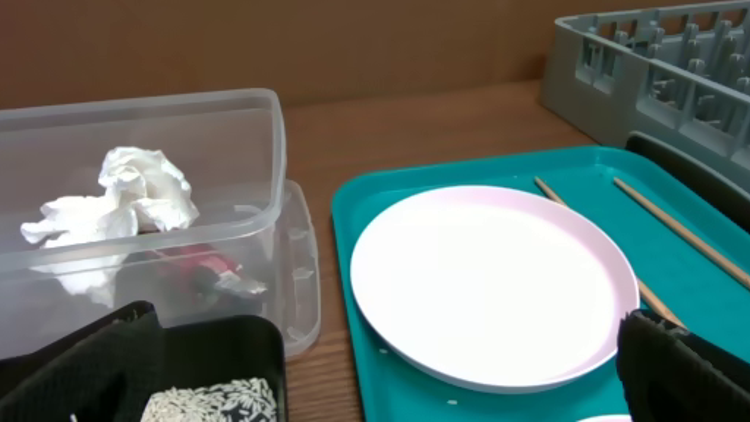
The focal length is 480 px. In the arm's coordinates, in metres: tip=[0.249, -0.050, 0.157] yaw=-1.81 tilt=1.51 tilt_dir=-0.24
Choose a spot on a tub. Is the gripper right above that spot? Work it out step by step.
Tub: at (217, 131)
Spot straight below the gripper: below the picture
Error right in the picture ≈ -0.141 m
Error up in the picture ≈ 0.277 m
Picture right, in the arm's axes = (cos(yaw), sin(yaw)) = (cos(-1.81), sin(-1.81)) = (-0.237, -0.972)
Picture up, in the arm's axes = (-sin(yaw), cos(yaw)) = (0.972, -0.237)
Move = error right * picture right + error up * picture up = -0.141 * (-0.237, -0.972) + 0.277 * (0.972, -0.237) = (0.303, 0.071) m
Target = tip + move = (0.249, -0.050) + (0.303, 0.071) = (0.552, 0.021) m
Length of the move = sqrt(0.303^2 + 0.071^2) = 0.311 m
Lined up (within 0.02 m)? 0.311 >= 0.02, so no
